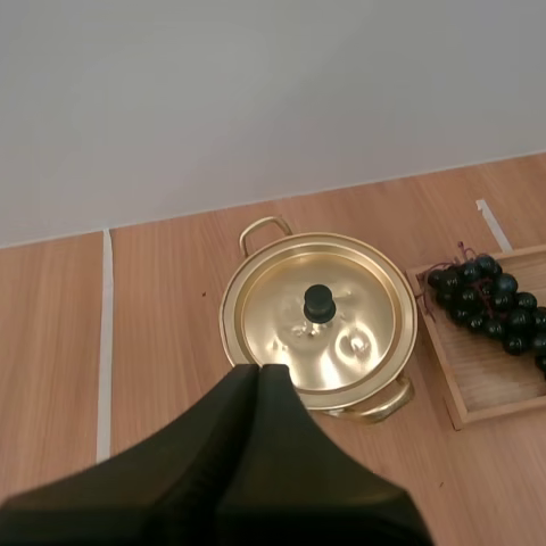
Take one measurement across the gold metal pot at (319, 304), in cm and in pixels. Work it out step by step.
Actual span ≈ 16.9 cm
Opposite edges: (224, 293), (413, 346)
Span in pixels = sqrt((413 - 224)^2 + (346 - 293)^2) = 196 px
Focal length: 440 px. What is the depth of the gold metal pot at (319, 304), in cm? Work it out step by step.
Distance from the camera = focal length * actual span / span in pixels = 440 * 16.9 / 196 = 37.9 cm
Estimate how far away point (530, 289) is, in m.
0.460
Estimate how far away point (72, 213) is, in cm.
49.4
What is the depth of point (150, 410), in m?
0.413
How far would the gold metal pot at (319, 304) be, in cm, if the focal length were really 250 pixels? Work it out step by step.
Distance from the camera = focal length * actual span / span in pixels = 250 * 16.9 / 196 = 21.6 cm
